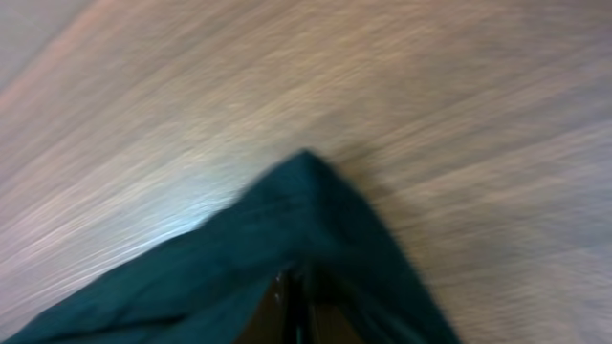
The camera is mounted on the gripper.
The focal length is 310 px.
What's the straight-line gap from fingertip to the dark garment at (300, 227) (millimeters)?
60
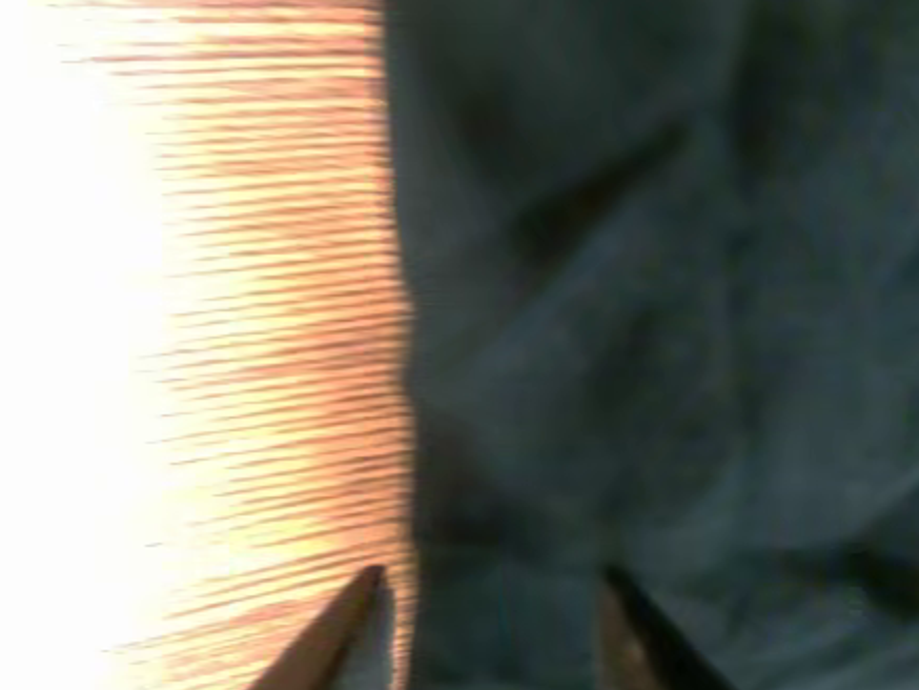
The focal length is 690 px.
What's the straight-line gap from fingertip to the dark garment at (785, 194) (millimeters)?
103
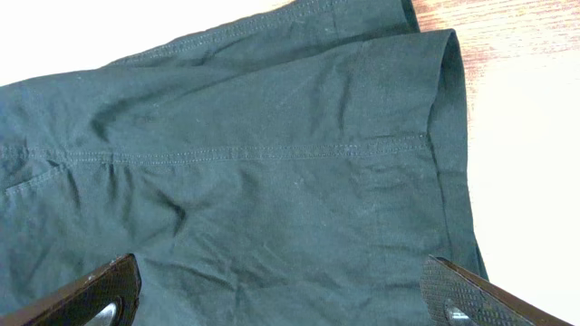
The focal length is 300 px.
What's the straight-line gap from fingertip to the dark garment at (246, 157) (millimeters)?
160
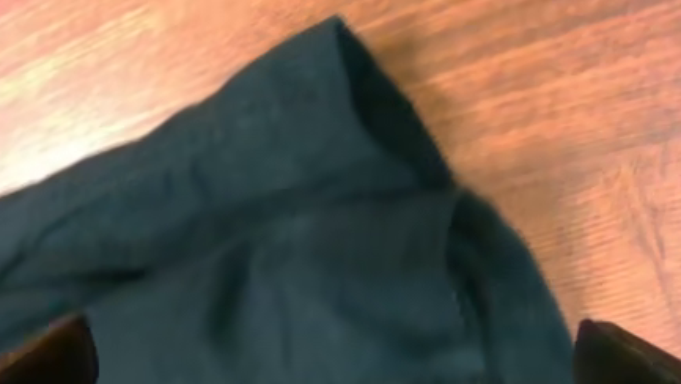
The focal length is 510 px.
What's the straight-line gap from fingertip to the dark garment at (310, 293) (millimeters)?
85
